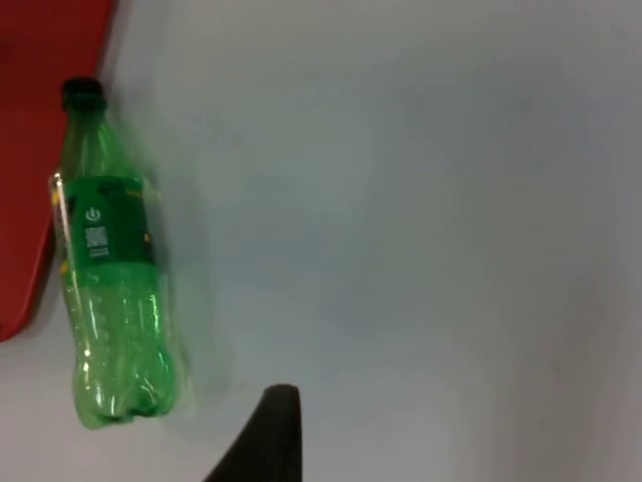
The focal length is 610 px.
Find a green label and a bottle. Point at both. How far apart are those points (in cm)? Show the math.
Green label: pixel (105, 206), depth: about 40.2 cm
Bottle: pixel (123, 374), depth: about 38.6 cm
Gap across the image: about 10.8 cm
Depth gap = 40.2 - 38.6 = 1.6 cm
Total distance = sqrt(gap across the image^2 + depth gap^2) = sqrt(10.8^2 + 1.6^2) = 10.9 cm
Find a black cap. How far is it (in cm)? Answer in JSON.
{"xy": [83, 92], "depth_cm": 44.2}
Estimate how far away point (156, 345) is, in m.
0.40
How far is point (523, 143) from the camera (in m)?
0.42
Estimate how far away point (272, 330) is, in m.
0.42
